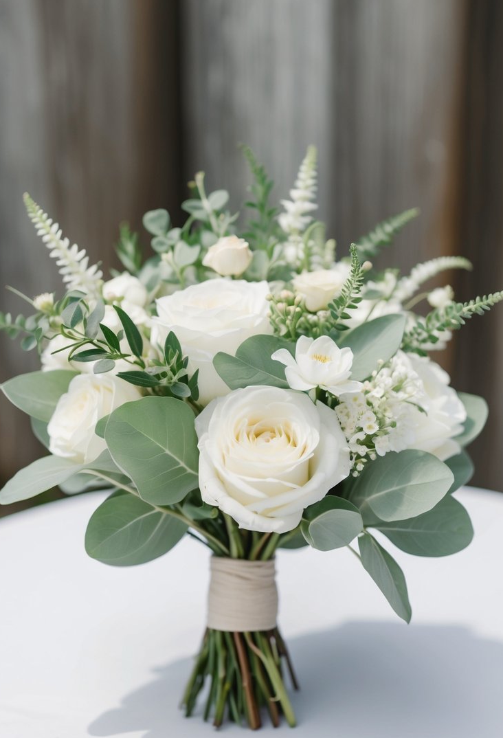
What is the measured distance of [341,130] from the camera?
152 cm

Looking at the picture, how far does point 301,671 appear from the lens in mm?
851

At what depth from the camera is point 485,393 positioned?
1.55 m

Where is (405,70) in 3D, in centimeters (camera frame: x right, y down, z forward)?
(28, -55, 145)

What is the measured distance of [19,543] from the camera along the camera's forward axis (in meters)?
1.13

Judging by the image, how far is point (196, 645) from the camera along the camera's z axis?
0.91m

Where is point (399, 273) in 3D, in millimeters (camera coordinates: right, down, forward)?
(291, -189, 1555)

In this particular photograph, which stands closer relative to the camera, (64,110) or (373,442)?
(373,442)

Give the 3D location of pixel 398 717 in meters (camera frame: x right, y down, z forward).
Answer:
(0.14, 0.33, 0.75)

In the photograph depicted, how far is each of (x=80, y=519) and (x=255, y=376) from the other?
662 mm

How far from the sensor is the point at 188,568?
43.1 inches

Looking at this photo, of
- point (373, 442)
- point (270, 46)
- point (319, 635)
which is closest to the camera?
point (373, 442)

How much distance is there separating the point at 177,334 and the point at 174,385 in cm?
4

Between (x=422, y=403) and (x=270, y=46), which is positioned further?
(x=270, y=46)

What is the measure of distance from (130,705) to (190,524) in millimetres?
205

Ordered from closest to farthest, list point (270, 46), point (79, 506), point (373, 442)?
1. point (373, 442)
2. point (79, 506)
3. point (270, 46)

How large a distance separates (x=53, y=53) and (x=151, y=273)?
0.97 meters

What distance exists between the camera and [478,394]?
1.57 meters

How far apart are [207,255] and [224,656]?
15.3 inches

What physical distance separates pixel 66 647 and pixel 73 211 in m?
1.01

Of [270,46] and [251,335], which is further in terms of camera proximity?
[270,46]

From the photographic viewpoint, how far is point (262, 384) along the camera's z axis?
662 mm

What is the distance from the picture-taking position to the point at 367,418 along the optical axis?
644mm
